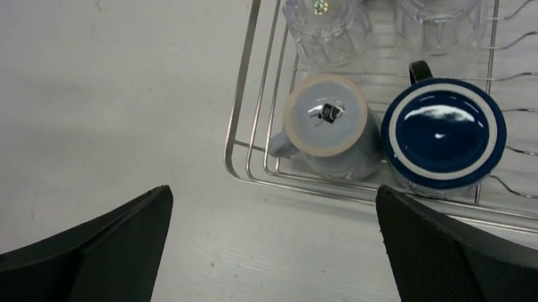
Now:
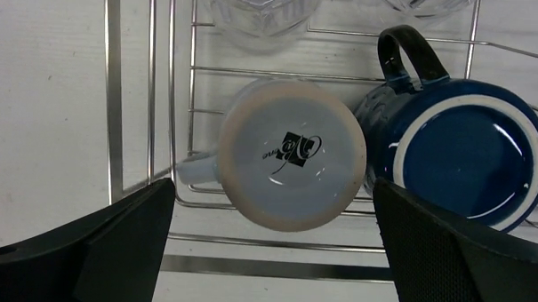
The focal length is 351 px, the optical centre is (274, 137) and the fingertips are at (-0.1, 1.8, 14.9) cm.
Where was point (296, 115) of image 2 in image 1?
[329, 92]
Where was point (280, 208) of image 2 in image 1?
[317, 145]
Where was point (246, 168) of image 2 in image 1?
[300, 121]
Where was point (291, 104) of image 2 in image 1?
[328, 87]
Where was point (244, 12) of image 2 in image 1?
[313, 45]
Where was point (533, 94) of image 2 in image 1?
out of view
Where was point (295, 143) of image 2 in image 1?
[329, 110]
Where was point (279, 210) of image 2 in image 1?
[316, 146]
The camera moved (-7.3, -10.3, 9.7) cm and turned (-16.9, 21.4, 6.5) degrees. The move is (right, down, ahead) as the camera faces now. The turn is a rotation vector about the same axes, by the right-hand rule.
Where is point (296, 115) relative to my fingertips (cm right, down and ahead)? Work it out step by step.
In image 1: (329, 92)
Lens distortion: small
With the camera's turn undone = (329, 92) rotated by (16.9, -21.4, -6.5) degrees = (182, -22)
Shift in y = -22 − 115 = -137 px
Pixels from centre = -22 − 137 = -159 px
Depth = (focal length × move down − pixels from centre × move ahead) / shift = (351 × (-10.3) − (-159) × 9.7) / (-137) = (-3615.3 − (-1542.3)) / (-137) = -2073 / (-137) = 15.1 cm
Right of the camera = (x − centre x) × depth / focal length = (296 − 274) × 15.1 / 351 = 0.9 cm
Down from the camera = (y − centre y) × depth / focal length = (115 − 137) × 15.1 / 351 = -0.9 cm
From the fingertips = (right, down, depth) − fingertips = (0.9, -0.9, 15.1) − (-0.1, 1.8, 14.9) = (1.0, -2.7, 0.2) cm
Between the fingers? no
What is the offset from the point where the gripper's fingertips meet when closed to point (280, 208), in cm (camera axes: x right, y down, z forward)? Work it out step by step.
In image 1: (317, 145)
Lens distortion: small
With the camera's turn undone = (317, 145) rotated by (16.9, -21.4, -6.5) degrees = (176, 39)
Shift in y = 39 − 208 = -169 px
Pixels from centre = 39 − 137 = -98 px
Depth = (focal length × move down − pixels from centre × move ahead) / shift = (351 × (-10.3) − (-98) × 9.7) / (-169) = (-3615.3 − (-950.6)) / (-169) = -2664.7 / (-169) = 15.8 cm
Right of the camera = (x − centre x) × depth / focal length = (280 − 274) × 15.8 / 351 = 0.3 cm
Down from the camera = (y − centre y) × depth / focal length = (208 − 137) × 15.8 / 351 = 3.2 cm
From the fingertips = (right, down, depth) − fingertips = (0.3, 3.2, 15.8) − (-0.1, 1.8, 14.9) = (0.4, 1.4, 0.9) cm
Between the fingers? maybe
